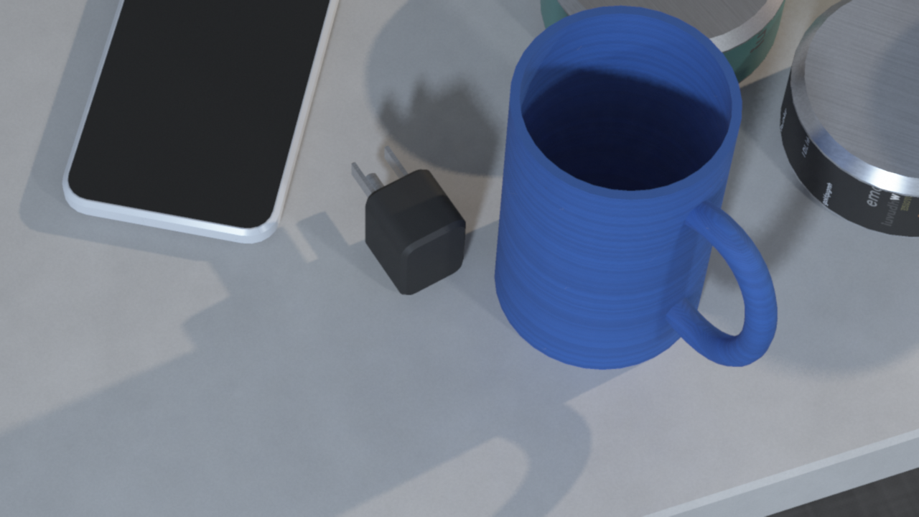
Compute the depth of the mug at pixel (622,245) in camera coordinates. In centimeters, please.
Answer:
77.2 centimeters
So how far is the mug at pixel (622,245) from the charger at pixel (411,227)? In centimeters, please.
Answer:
8.5 centimeters
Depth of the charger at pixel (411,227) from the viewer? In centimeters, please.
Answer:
82.7 centimeters
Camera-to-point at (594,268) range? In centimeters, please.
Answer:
78.5 centimeters
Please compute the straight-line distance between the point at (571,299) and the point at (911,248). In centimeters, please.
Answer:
13.4 centimeters
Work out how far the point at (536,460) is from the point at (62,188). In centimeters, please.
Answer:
18.7 centimeters
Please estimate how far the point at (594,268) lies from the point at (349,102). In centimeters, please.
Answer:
14.3 centimeters
